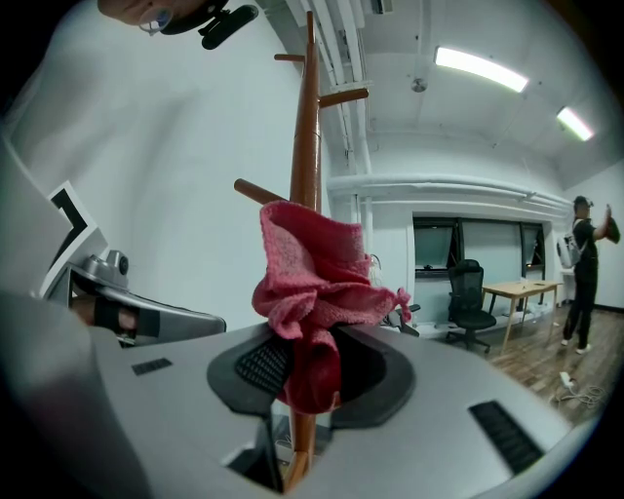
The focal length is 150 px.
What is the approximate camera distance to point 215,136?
32.1 cm

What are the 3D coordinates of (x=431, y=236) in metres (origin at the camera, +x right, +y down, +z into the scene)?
(1.845, -0.203, 1.902)

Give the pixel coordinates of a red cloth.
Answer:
(313, 284)

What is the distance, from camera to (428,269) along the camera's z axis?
1.937m

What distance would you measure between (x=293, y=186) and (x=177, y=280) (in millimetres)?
334

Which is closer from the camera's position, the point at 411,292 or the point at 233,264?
the point at 233,264

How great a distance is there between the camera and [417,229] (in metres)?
1.958

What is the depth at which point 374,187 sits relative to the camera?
1539 millimetres

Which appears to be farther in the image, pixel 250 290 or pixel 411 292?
pixel 411 292

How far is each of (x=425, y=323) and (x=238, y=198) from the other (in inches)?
103.85

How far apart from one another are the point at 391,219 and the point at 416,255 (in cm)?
78.3

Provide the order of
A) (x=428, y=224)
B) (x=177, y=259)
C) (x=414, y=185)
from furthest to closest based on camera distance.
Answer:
1. (x=428, y=224)
2. (x=414, y=185)
3. (x=177, y=259)

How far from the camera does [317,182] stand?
0.130 metres

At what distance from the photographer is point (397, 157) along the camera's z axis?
66.37 inches

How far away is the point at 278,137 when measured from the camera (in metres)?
0.651

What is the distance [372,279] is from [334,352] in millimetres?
602

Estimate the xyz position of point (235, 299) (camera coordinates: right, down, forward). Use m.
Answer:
(-0.244, 0.160, 0.425)

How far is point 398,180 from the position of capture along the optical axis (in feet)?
4.474
